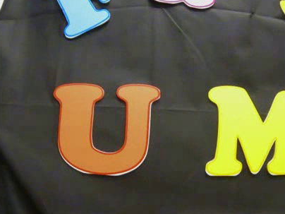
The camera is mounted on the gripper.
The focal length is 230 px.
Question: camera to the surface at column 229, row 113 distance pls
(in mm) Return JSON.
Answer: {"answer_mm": 636}

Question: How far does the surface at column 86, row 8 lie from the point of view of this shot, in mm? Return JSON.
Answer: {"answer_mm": 689}

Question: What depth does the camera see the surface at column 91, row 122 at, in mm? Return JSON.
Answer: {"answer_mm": 642}

